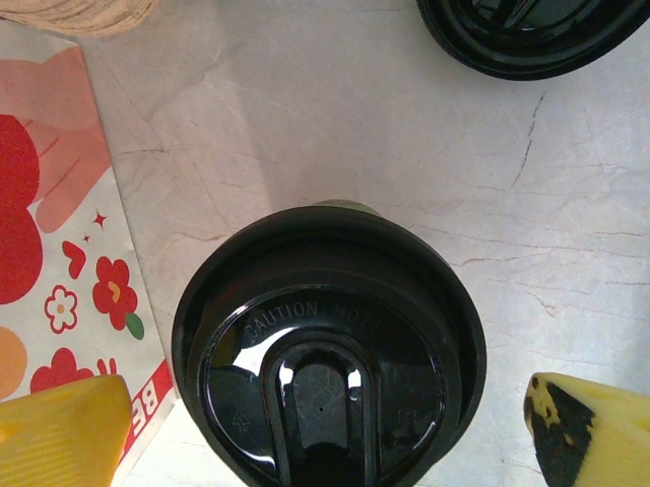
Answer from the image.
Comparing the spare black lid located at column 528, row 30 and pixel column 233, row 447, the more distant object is the spare black lid located at column 528, row 30.
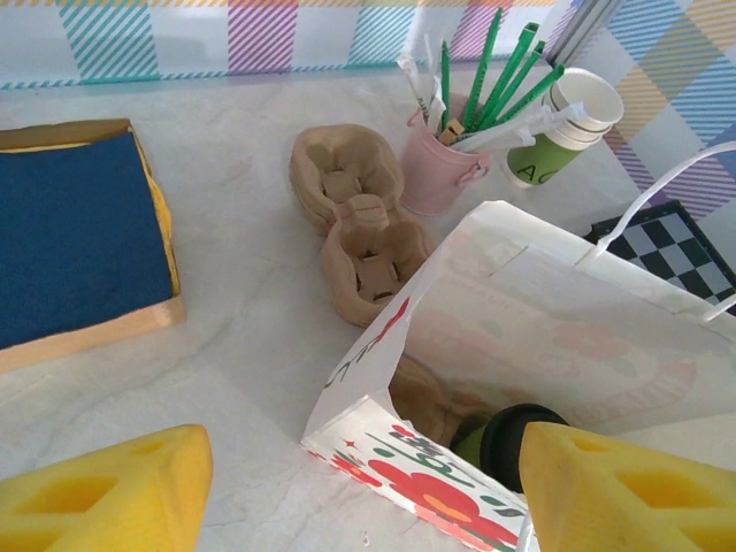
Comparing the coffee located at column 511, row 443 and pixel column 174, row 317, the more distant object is pixel column 174, row 317.
